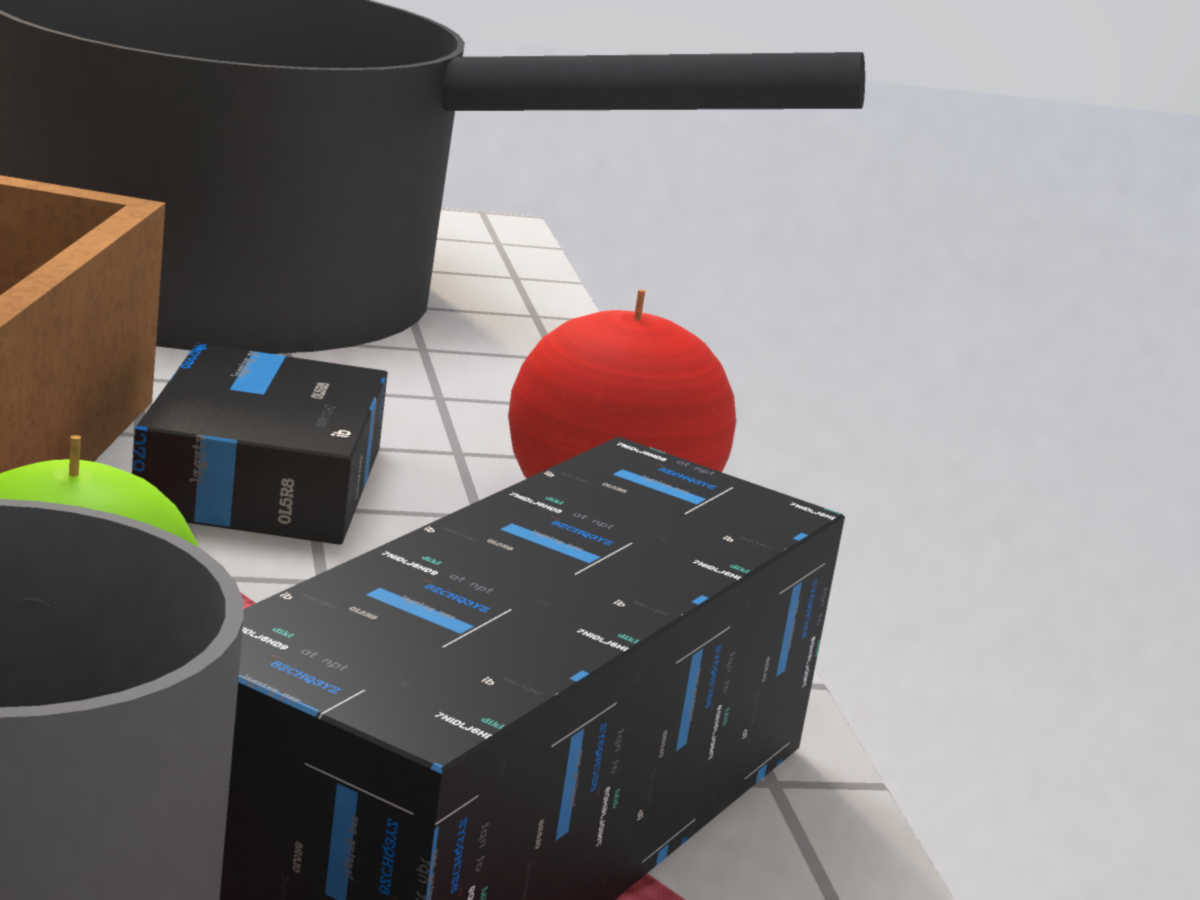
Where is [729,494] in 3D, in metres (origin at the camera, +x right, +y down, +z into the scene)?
(0.034, 0.012, 0.545)

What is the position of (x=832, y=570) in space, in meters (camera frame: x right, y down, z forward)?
(0.062, 0.032, 0.549)

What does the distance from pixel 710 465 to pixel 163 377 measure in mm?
225

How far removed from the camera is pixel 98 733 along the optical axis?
312 mm

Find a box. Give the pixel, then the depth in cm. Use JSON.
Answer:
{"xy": [263, 442], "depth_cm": 64.5}

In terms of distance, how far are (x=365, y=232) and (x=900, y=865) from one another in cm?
39.3

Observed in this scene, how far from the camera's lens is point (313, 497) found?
25.55 inches

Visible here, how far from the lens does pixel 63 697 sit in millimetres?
388

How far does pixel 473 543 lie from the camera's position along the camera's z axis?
49.2cm

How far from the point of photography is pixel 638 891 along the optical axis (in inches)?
19.40

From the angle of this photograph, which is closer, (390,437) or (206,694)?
(206,694)

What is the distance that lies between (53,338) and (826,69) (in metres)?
0.327

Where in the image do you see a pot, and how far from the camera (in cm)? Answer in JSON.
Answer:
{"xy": [310, 151], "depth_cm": 78.8}

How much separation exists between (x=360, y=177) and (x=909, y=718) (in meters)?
1.289

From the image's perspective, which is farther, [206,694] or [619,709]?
[619,709]

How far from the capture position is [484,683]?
42.7 centimetres

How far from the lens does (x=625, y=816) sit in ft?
1.563

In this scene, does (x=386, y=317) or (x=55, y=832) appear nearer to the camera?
(x=55, y=832)

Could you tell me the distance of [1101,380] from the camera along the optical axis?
3.108m
